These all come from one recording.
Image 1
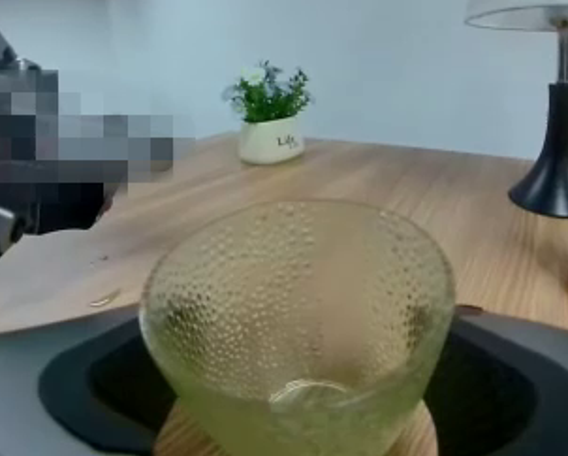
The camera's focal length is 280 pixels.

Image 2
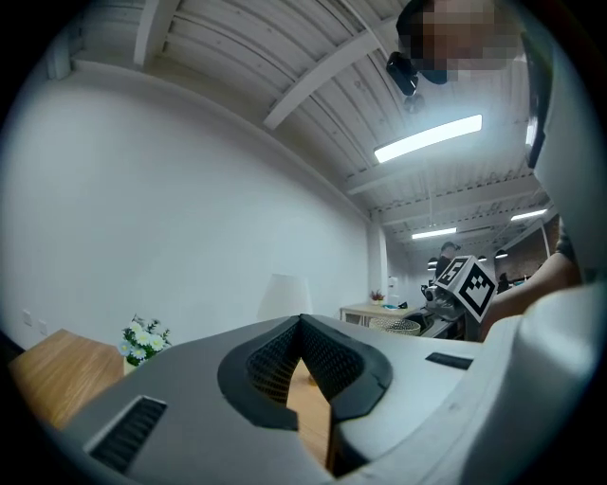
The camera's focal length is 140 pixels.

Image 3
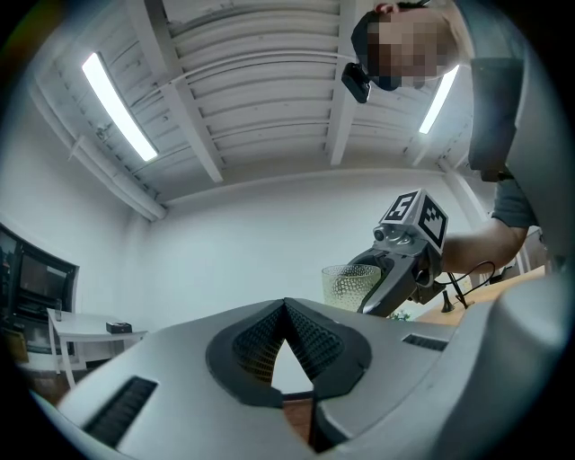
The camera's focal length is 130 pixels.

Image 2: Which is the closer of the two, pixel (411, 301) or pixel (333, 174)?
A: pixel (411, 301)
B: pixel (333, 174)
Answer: B
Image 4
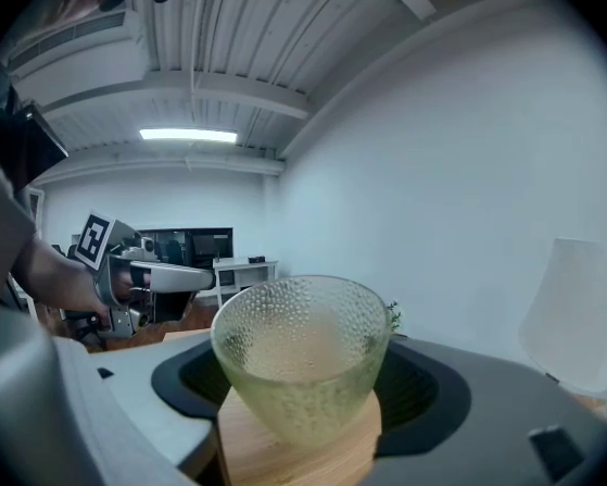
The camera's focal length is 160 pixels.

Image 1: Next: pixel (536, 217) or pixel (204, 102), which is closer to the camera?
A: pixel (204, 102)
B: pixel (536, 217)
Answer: B
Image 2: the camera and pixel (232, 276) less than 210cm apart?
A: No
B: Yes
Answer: B
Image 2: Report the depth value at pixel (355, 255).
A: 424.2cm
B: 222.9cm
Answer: B
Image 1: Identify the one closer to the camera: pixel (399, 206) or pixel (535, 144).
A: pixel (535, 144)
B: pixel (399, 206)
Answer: B
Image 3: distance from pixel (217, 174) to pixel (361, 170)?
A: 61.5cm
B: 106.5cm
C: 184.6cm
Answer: C
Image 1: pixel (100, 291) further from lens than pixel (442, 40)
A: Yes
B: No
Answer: B
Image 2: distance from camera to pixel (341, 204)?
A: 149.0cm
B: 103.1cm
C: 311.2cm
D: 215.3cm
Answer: D
